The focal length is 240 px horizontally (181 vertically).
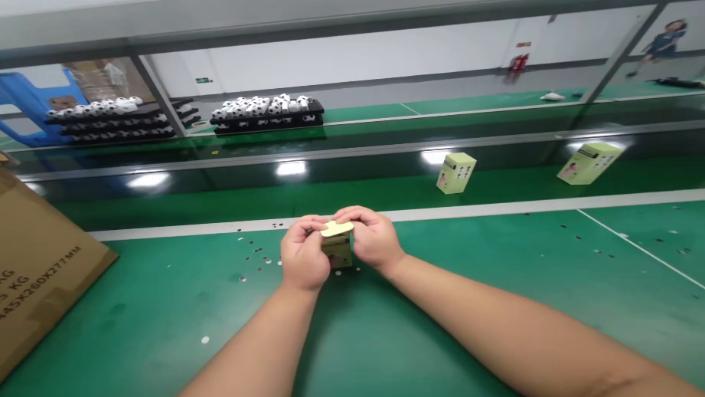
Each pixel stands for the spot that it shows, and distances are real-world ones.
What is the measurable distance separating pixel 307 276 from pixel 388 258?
11.2 centimetres

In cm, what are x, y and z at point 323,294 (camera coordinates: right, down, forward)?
(-5.1, 20.1, 40.1)

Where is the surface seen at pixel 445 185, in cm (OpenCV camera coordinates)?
(22.0, -4.6, 62.3)

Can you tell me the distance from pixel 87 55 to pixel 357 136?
1124 millimetres

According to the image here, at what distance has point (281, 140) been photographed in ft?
3.88

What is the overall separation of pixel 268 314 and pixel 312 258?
0.10 metres

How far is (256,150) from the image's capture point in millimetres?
1209

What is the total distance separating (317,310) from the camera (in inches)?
14.90

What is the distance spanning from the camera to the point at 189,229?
0.51 m

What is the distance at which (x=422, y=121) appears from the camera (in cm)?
125.6

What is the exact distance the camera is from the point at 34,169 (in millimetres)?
1020

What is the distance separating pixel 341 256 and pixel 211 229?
0.32m

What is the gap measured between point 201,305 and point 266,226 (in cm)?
21.4

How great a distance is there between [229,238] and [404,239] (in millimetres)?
367

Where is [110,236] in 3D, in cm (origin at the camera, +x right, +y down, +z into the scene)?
(-56.7, 12.1, 49.2)

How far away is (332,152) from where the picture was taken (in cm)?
98.8

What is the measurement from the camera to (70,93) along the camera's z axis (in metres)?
0.96

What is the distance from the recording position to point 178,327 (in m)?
0.35
